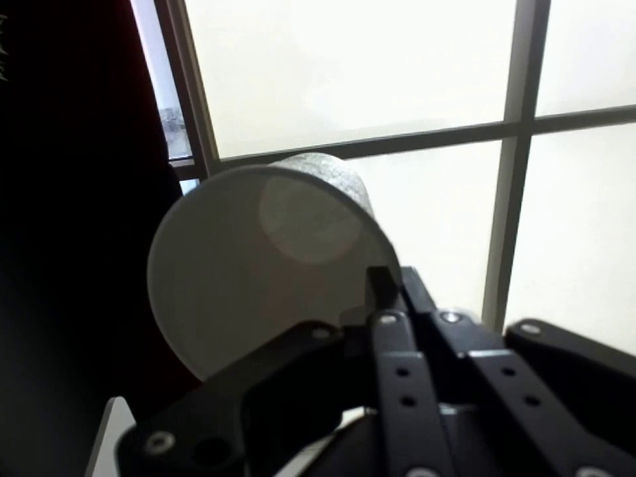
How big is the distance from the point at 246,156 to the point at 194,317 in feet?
4.16

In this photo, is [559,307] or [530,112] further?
[559,307]

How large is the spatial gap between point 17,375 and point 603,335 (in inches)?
83.18

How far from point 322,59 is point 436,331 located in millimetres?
1278

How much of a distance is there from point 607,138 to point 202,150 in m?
1.24

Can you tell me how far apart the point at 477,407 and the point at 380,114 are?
4.530 ft

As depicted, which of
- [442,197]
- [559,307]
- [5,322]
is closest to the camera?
[5,322]

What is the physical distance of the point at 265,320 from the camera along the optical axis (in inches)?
7.91

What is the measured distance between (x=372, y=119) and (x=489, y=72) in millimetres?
346

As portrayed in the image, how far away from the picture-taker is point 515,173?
155.7 cm

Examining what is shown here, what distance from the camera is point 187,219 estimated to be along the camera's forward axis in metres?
0.17

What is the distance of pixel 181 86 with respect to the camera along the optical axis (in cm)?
123.0

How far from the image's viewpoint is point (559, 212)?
65.97 inches

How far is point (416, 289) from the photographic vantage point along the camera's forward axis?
0.487 feet

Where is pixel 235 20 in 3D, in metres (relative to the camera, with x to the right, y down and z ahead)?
(-0.206, -0.544, 1.214)

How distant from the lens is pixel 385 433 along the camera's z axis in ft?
0.26

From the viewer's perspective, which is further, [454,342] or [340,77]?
[340,77]

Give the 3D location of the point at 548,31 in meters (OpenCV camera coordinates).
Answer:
(0.621, -0.558, 1.331)

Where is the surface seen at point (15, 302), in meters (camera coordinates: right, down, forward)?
(-0.631, 0.133, 0.999)

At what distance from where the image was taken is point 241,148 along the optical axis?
141.2 centimetres

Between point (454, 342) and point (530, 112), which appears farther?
point (530, 112)

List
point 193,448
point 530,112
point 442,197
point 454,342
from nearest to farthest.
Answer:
point 193,448, point 454,342, point 530,112, point 442,197

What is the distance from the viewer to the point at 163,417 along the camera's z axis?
0.09 metres
